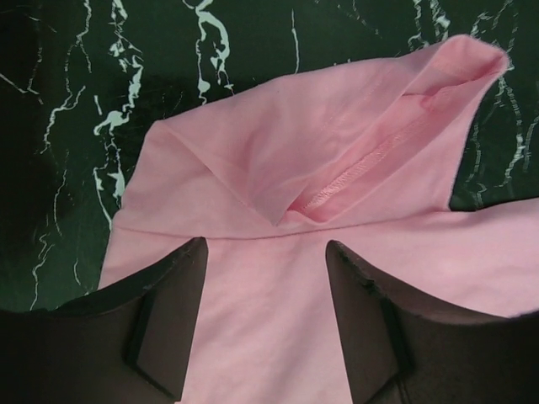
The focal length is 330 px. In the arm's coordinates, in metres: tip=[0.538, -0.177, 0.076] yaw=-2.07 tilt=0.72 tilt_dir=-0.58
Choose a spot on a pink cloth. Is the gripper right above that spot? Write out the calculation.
Pink cloth: pixel (343, 153)
Where the gripper would land: (260, 222)
Gap right in the image: about 0.049 m
Gap up in the image: about 0.044 m
Image right, in the arm's axes = (cos(yaw), sin(yaw)) = (cos(-2.07), sin(-2.07)) = (-0.479, -0.878)
Image up, in the arm's axes = (-sin(yaw), cos(yaw)) = (0.878, -0.479)
Move = gap right * image right + gap up * image up = 0.049 * (-0.479, -0.878) + 0.044 * (0.878, -0.479) = (0.015, -0.064) m
Goal = tip + move = (0.538, -0.177) + (0.015, -0.064) = (0.553, -0.241) m
Length of the move = sqrt(0.015^2 + (-0.064)^2) = 0.066 m
Lined up (within 0.02 m)? 0.066 >= 0.02, so no
